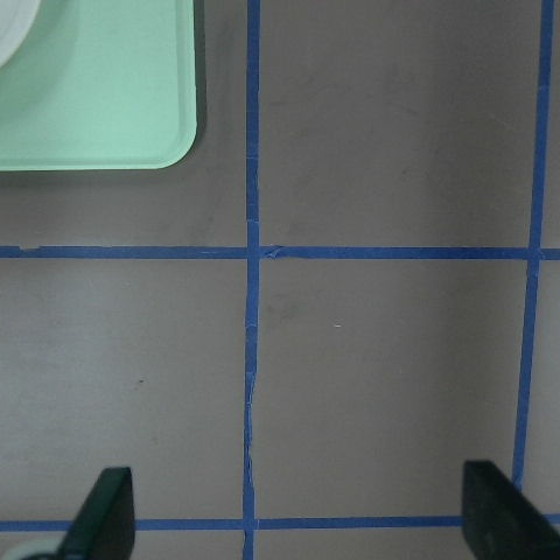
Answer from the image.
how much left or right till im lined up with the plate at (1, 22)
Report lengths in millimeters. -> left 208 mm
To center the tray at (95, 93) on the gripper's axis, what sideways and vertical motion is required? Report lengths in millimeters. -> left 139 mm, up 177 mm
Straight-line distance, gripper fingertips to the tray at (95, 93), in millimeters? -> 361 mm
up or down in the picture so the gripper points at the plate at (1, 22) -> up
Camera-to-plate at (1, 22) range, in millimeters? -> 414 mm
